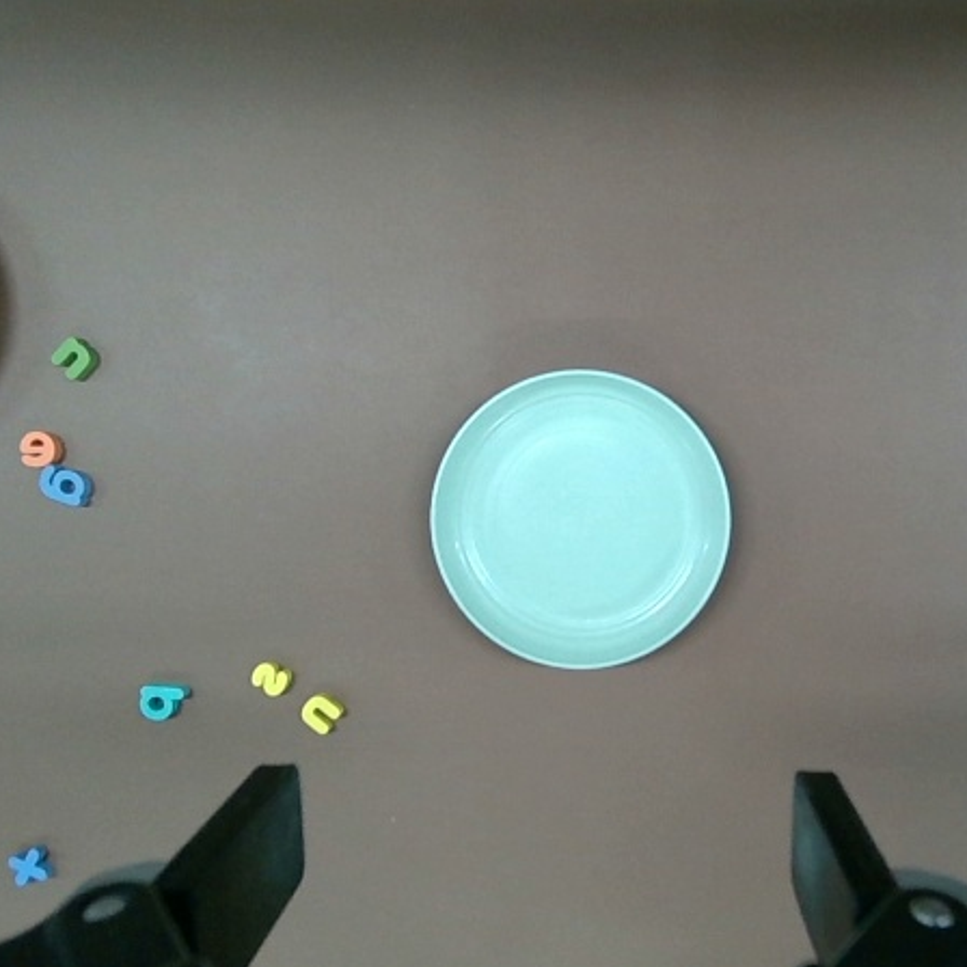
Q: What's the straight-line gap from fingertip to the blue plate located at [577, 497]? (Unit: inches)
A: 16.3
